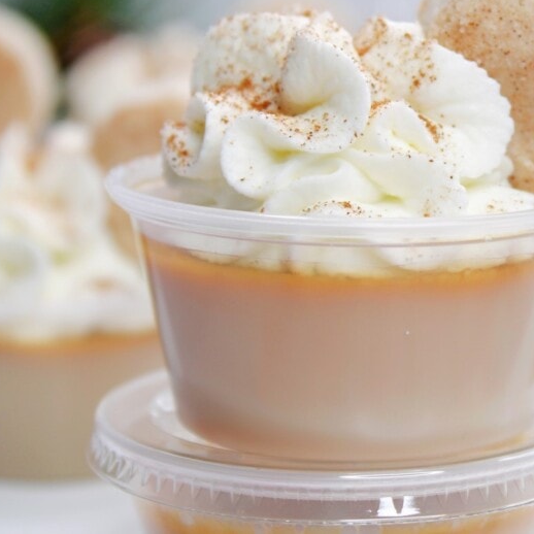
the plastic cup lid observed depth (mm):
241
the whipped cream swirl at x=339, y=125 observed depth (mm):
249
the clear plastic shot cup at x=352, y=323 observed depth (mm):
240
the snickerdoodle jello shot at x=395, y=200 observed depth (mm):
250
